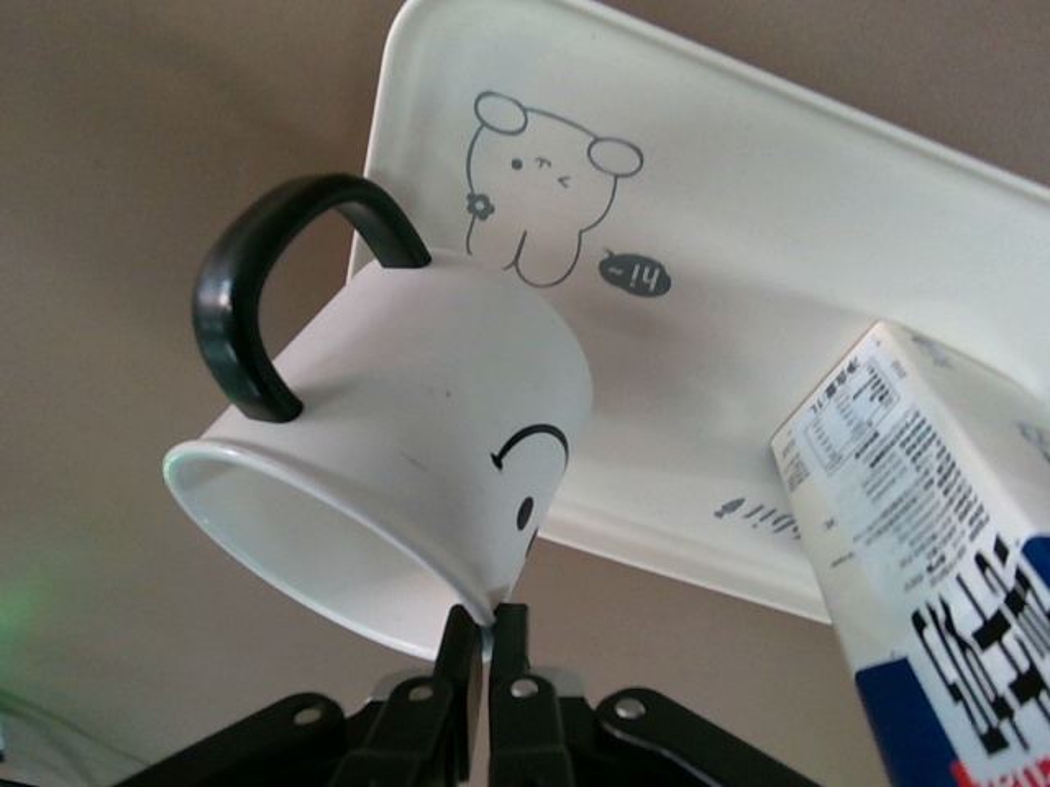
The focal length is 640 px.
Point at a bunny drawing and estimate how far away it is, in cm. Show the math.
Location: (534, 187)
Edges: (465, 168), (600, 221)
Apparent span = sqrt((600 - 465)^2 + (221 - 168)^2) = 145 px
Actual span: about 5.1 cm
Depth = focal length * actual span / apparent span = 640 * 5.1 / 145 = 22.5 cm
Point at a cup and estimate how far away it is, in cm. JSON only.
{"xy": [386, 468], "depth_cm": 13.5}
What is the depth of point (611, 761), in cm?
10.7
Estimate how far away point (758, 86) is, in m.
0.20
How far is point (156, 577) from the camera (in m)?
0.39
